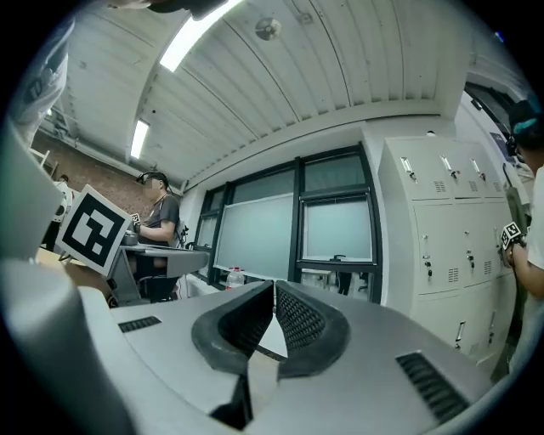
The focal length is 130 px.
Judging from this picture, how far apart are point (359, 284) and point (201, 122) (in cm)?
300.3

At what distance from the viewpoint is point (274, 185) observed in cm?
212.7

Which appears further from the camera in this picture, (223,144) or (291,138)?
(223,144)

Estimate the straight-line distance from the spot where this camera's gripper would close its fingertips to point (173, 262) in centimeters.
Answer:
12.3

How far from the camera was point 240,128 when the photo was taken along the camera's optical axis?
1.747 m

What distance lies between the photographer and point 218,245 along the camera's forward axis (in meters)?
2.300

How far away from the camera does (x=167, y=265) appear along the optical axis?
128mm

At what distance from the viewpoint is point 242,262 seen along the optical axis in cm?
188.1

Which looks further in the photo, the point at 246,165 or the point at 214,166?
the point at 214,166

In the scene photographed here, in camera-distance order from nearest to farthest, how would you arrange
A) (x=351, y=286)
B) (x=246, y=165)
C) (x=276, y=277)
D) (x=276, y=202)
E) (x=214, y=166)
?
(x=351, y=286)
(x=276, y=277)
(x=276, y=202)
(x=246, y=165)
(x=214, y=166)

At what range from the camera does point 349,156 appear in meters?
1.578

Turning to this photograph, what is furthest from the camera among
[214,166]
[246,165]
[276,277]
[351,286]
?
[214,166]

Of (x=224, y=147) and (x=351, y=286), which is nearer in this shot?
(x=351, y=286)

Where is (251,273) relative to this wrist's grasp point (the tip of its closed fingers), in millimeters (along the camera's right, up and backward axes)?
(-307, -745, -1616)

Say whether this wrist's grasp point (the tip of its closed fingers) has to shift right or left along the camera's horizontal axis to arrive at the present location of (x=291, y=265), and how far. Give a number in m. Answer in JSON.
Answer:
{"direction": "right", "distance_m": 0.215}

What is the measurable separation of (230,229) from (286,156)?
5.136ft

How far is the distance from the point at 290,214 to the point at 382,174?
45.17 inches

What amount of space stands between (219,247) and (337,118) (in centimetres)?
277.0

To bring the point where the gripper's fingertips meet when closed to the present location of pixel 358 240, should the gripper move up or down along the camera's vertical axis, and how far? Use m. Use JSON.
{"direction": "down", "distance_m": 0.182}

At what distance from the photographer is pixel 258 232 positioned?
1.894m

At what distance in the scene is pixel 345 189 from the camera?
1325mm

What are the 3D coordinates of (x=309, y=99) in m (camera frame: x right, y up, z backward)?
(0.459, 1.487, -1.249)

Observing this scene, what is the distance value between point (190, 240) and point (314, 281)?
2.728 metres

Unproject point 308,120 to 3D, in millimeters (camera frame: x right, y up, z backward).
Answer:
(496, 1360, -1505)

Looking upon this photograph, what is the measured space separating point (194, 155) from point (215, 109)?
1.279 metres

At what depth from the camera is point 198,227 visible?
2818mm

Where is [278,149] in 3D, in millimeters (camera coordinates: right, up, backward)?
(74, 1002, -1767)
